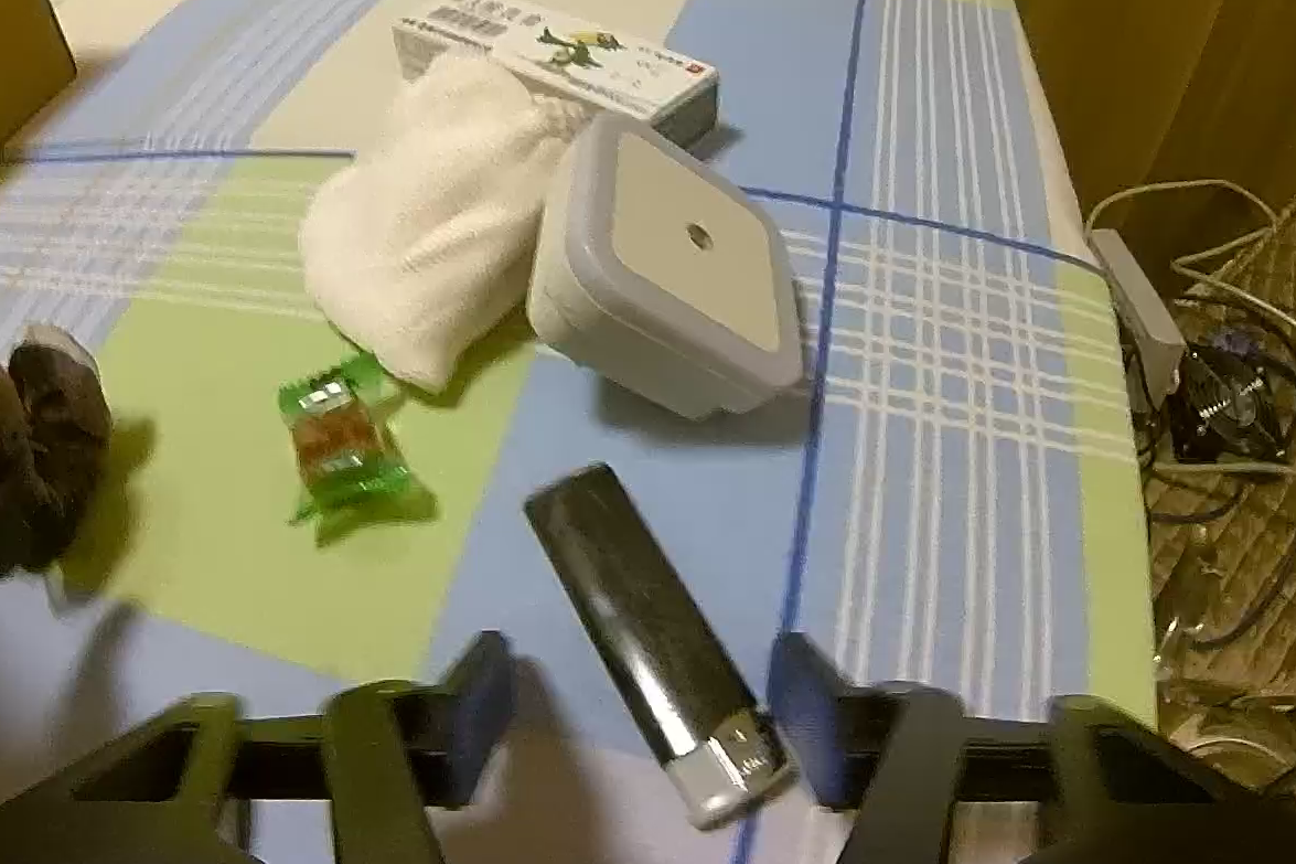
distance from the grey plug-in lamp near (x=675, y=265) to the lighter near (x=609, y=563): 7 cm
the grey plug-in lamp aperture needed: 7 cm
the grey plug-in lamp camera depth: 18 cm
